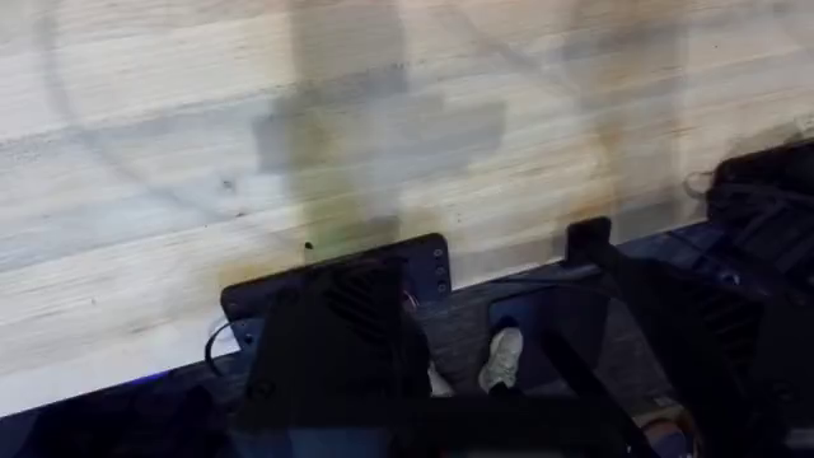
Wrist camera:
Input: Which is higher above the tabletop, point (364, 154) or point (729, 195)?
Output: point (729, 195)
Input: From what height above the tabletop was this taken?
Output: 34.7 cm
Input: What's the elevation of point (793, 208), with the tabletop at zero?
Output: 7.7 cm
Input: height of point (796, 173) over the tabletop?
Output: 4.5 cm
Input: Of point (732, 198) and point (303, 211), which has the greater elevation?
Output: point (732, 198)
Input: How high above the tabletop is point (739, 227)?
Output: 4.6 cm
